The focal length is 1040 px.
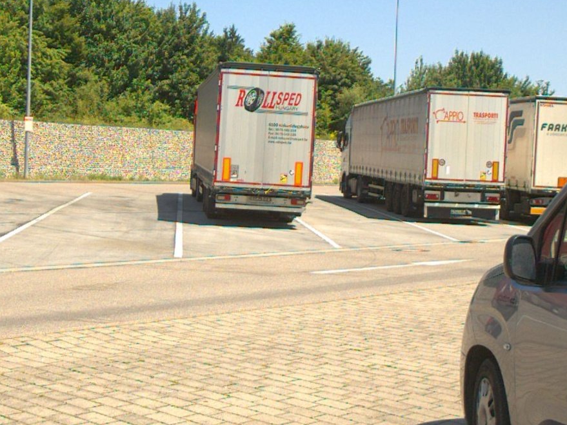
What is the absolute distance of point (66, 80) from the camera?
54550 millimetres

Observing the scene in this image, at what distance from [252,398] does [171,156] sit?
48913 mm

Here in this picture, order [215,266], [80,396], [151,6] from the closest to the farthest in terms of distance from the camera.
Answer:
1. [80,396]
2. [215,266]
3. [151,6]

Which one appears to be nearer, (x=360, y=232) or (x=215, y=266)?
(x=215, y=266)

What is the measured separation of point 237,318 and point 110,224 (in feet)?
51.9

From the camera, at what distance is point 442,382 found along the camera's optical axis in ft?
24.5

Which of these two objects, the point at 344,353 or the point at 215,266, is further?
the point at 215,266

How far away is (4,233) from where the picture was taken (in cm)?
2124

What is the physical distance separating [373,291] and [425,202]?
19.3 metres

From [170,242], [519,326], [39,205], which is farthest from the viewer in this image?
[39,205]

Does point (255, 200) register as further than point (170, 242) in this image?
Yes

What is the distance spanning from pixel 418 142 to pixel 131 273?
19.4m

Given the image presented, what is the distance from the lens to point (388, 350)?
857 cm

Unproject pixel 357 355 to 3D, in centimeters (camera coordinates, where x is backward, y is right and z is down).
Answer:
(-828, 57, 106)

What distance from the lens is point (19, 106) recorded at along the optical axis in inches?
2008

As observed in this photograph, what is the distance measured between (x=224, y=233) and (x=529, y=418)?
19.8m

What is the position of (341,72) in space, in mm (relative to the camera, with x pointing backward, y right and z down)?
(-71163, 3921, -9085)

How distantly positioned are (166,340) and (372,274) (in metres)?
7.89

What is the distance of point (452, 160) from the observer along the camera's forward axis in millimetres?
32629

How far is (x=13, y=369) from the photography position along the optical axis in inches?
281

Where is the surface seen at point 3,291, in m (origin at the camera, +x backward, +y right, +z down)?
(-12.71, -3.46, 0.93)

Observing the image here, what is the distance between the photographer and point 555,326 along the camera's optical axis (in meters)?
4.67

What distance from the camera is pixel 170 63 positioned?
59.3 metres
